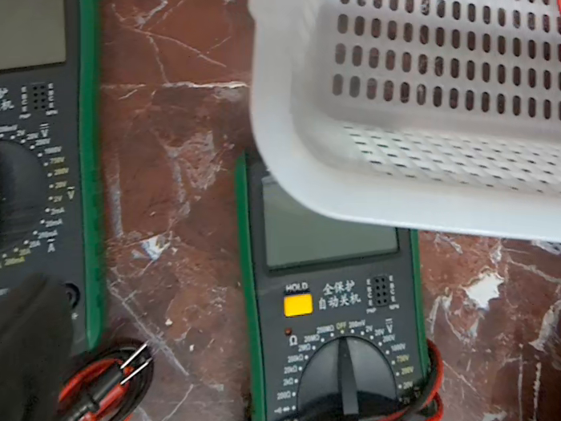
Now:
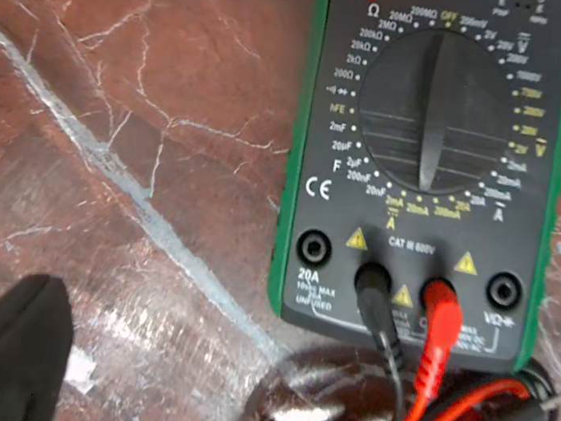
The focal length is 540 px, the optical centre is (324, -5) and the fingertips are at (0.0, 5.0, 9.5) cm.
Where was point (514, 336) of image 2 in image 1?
[80, 327]
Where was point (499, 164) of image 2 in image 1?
[45, 214]
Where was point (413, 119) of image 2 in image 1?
out of view
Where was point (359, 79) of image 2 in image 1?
out of view
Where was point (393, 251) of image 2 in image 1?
out of view
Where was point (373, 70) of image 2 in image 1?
out of view
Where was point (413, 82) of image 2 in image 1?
out of view
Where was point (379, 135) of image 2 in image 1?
out of view
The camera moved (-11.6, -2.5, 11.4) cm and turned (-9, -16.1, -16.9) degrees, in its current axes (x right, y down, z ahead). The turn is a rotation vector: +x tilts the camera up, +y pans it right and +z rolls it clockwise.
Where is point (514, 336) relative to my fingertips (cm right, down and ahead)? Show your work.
Match in image 1: (80, 327)
Lens distortion: small
Without the rotation = (80, 327) rotated by (9, 16.1, 16.9) degrees = (195, 146)
Disparity in x = 195 - 514 = -319 px
Pixels from centre = 195 - 324 = -129 px
Depth = (focal length * move right - pixels from centre * move ahead) / disparity = (540 * (-11.6) - (-129) * 11.4) / (-319) = (-6264 - (-1470.6)) / (-319) = -4793.4 / (-319) = 15.0 cm
Right of the camera: about 5.3 cm
Down from the camera: about 8.9 cm
From the fingertips = (right, down, depth) - fingertips = (5.3, 8.9, 15.0) - (0.0, 5.0, 9.5) = (5.3, 3.9, 5.5) cm
If I closed now, would that point be between the fingertips? no
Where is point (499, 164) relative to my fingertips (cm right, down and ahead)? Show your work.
Match in image 1: (45, 214)
Lens distortion: small
Without the rotation = (45, 214) rotated by (9, 16.1, 16.9) degrees = (190, 48)
Disparity in x = 190 - 499 = -309 px
Pixels from centre = 190 - 324 = -134 px
Depth = (focal length * move right - pixels from centre * move ahead) / disparity = (540 * (-11.6) - (-134) * 11.4) / (-309) = (-6264 - (-1527.6)) / (-309) = -4736.4 / (-309) = 15.3 cm
Right of the camera: about 5.0 cm
Down from the camera: about 4.5 cm
From the fingertips = (right, down, depth) - fingertips = (5.0, 4.5, 15.3) - (0.0, 5.0, 9.5) = (5.0, -0.5, 5.8) cm
If I closed now, would that point be between the fingertips? no
